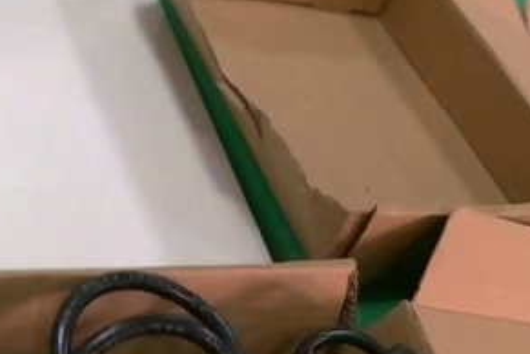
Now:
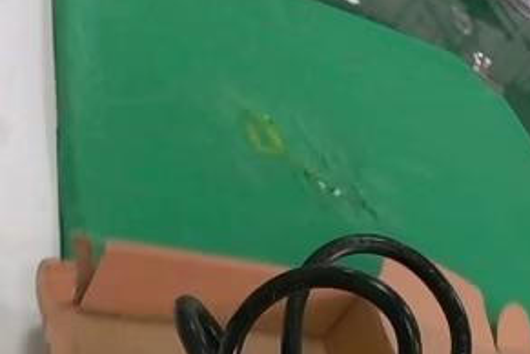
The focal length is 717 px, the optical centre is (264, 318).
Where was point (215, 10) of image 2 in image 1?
out of view
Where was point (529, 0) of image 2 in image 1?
out of view
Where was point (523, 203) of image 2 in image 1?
out of view
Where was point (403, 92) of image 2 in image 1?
out of view
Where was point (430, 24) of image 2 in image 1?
out of view
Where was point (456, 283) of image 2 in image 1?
out of view
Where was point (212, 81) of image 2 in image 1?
out of view
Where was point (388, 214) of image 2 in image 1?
out of view
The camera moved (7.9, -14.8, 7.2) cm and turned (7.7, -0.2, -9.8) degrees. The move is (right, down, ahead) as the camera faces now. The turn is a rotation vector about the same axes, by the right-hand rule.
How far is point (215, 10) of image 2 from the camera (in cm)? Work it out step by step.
Match in image 1: out of view, so can't triangulate
Depth ≈ 70.4 cm
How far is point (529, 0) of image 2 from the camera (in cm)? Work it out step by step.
Match in image 1: out of view, so can't triangulate
Depth ≈ 448.6 cm
